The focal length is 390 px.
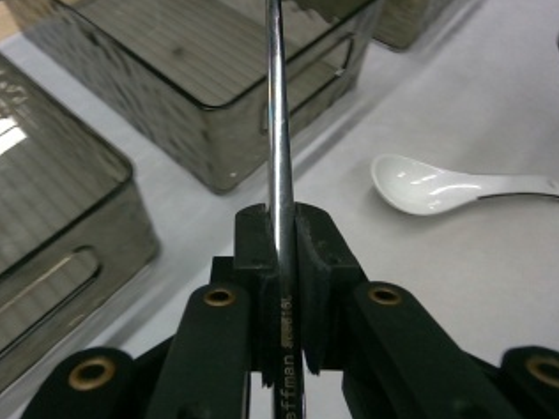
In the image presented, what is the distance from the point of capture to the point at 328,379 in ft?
0.63

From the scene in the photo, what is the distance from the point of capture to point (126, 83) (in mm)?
224

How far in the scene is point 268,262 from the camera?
0.08m

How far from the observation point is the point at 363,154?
0.876 feet

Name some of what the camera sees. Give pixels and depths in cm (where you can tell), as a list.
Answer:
- white ceramic spoon (439, 184): 24.4 cm
- thin metal chopstick (278, 110)

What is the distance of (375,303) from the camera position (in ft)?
0.23

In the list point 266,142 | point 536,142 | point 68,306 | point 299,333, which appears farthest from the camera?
point 536,142

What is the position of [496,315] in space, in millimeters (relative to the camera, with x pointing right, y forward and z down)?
(115, 215, 57)

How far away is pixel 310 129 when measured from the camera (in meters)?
0.28

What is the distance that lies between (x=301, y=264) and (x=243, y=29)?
0.29 metres

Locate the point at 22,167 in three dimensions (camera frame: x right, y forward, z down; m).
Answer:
(-0.171, 0.240, -0.028)

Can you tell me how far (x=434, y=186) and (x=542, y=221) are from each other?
7.0 centimetres

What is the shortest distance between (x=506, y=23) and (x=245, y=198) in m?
0.29

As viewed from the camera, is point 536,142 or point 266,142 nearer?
point 266,142

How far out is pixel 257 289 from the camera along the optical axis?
0.08 m

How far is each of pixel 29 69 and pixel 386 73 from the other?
0.29 m

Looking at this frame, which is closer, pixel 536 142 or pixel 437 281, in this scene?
pixel 437 281

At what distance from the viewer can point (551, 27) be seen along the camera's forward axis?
354 millimetres
